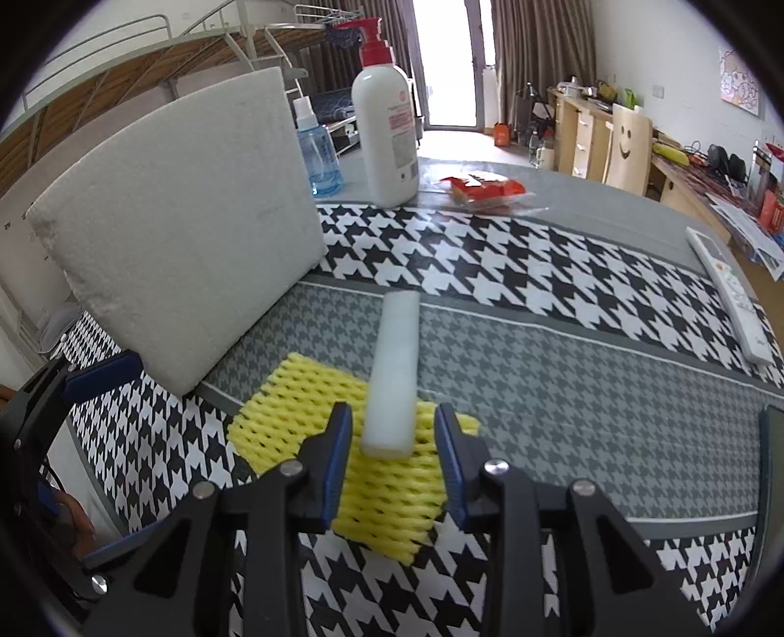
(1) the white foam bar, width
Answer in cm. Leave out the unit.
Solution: 2.3
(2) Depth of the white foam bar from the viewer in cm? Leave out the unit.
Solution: 14.2
